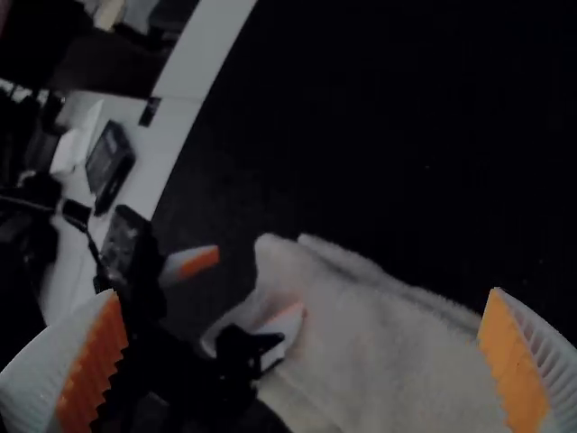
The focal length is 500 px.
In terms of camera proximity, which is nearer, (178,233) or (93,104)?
(178,233)

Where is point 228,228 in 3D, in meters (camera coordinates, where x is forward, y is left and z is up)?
(0.458, 0.061, -0.003)

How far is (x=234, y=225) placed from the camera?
1.485ft

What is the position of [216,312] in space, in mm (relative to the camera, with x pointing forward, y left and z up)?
(438, 70, -78)

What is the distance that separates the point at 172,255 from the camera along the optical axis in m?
0.377

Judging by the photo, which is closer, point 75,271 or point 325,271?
point 325,271

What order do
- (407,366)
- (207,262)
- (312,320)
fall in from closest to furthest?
1. (407,366)
2. (312,320)
3. (207,262)

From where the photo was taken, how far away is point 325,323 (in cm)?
30.7

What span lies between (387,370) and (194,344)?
0.761 ft

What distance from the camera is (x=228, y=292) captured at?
43.4 centimetres

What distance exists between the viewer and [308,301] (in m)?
0.321

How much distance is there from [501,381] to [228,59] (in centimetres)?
51.8

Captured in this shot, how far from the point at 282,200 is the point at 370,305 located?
0.152m

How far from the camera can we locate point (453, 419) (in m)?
0.240

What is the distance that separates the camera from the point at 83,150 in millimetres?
860

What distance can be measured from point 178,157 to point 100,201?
20.7 centimetres

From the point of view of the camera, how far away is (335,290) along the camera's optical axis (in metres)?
0.310

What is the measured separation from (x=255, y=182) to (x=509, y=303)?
1.153 feet

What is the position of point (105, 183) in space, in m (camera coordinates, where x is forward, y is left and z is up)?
(0.691, 0.280, 0.063)

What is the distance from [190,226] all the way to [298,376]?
0.807 ft

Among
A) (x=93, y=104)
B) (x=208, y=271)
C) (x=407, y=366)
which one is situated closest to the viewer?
(x=407, y=366)

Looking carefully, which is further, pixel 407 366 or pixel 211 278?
pixel 211 278

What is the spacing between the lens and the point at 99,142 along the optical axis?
766mm
